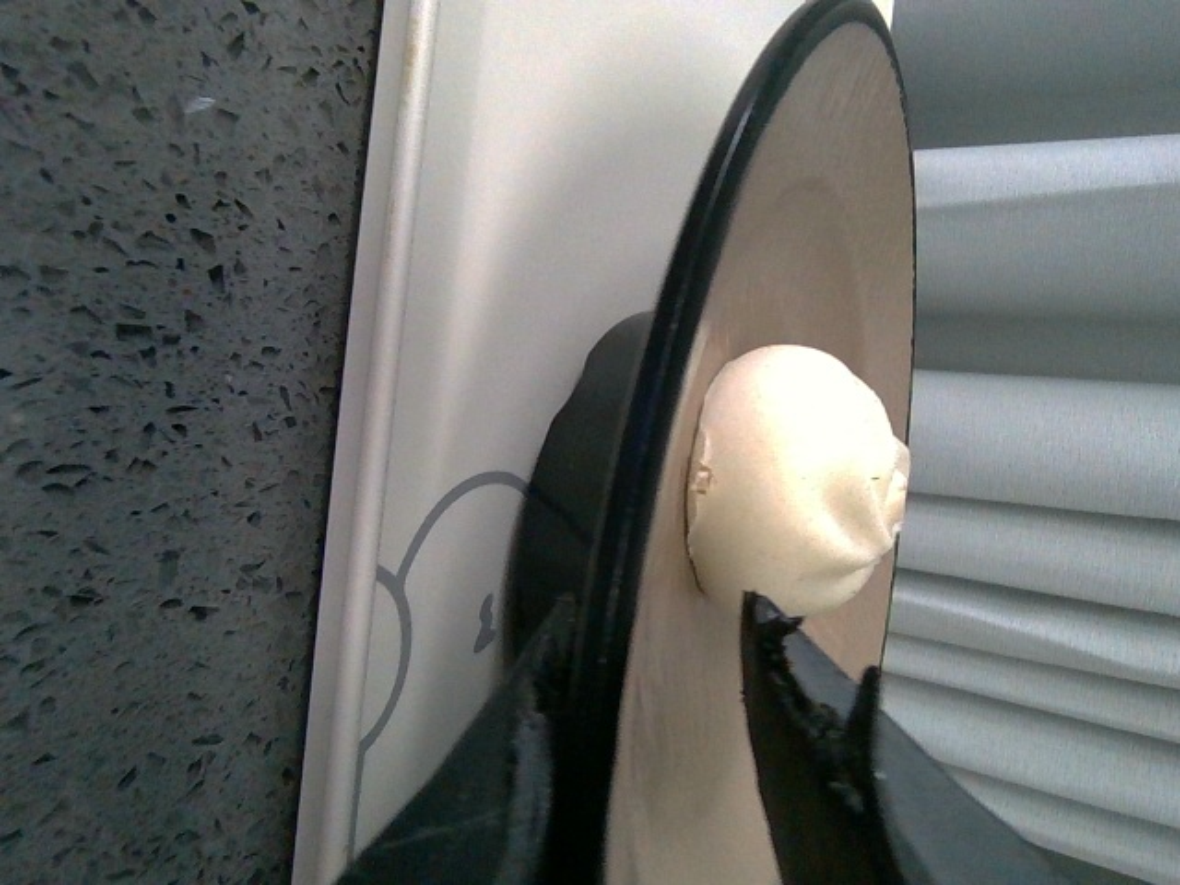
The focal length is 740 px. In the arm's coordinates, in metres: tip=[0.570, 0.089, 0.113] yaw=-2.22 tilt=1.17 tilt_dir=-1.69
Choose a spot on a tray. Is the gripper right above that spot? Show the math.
Tray: pixel (471, 259)
Spot straight below the gripper: (411, 582)
Error right in the picture ≈ 0.010 m
Error up in the picture ≈ 0.053 m
Picture right, in the arm's axes = (cos(yaw), sin(yaw)) = (cos(-2.22), sin(-2.22)) = (-0.605, -0.797)
Picture up, in the arm's axes = (-sin(yaw), cos(yaw)) = (0.797, -0.605)
Move = error right × picture right + error up × picture up = 0.010 × (-0.605, -0.797) + 0.053 × (0.797, -0.605) = (0.036, -0.040) m
New position = tip + move = (0.570, 0.089) + (0.036, -0.040) = (0.606, 0.049) m
Distance to move = √(0.036² + (-0.040)²) = 0.054 m
Lined up (within 0.02 m)? 0.054 ≥ 0.02, so no
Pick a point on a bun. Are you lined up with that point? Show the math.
Bun: pixel (797, 476)
Spot straight below the gripper: (411, 582)
Error right in the picture ≈ 0.044 m
Error up in the picture ≈ 0.017 m
Picture right, in the arm's axes = (cos(yaw), sin(yaw)) = (cos(-2.22), sin(-2.22)) = (-0.605, -0.797)
Picture up, in the arm's axes = (-sin(yaw), cos(yaw)) = (0.797, -0.605)
Move = error right × picture right + error up × picture up = 0.044 × (-0.605, -0.797) + 0.017 × (0.797, -0.605) = (-0.013, -0.045) m
New position = tip + move = (0.570, 0.089) + (-0.013, -0.045) = (0.557, 0.044) m
Distance to move = √((-0.013)² + (-0.045)²) = 0.047 m
Lined up (within 0.02 m)? 0.047 ≥ 0.02, so no
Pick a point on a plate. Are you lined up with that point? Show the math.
Plate: pixel (812, 222)
Spot straight below the gripper: (411, 582)
Error right in the picture ≈ 0.074 m
Error up in the picture ≈ 0.071 m
Picture right, in the arm's axes = (cos(yaw), sin(yaw)) = (cos(-2.22), sin(-2.22)) = (-0.605, -0.797)
Picture up, in the arm's axes = (-sin(yaw), cos(yaw)) = (0.797, -0.605)
Move = error right × picture right + error up × picture up = 0.074 × (-0.605, -0.797) + 0.071 × (0.797, -0.605) = (0.012, -0.102) m
New position = tip + move = (0.570, 0.089) + (0.012, -0.102) = (0.582, -0.013) m
Distance to move = √(0.012² + (-0.102)²) = 0.103 m
Lined up (within 0.02 m)? 0.103 ≥ 0.02, so no
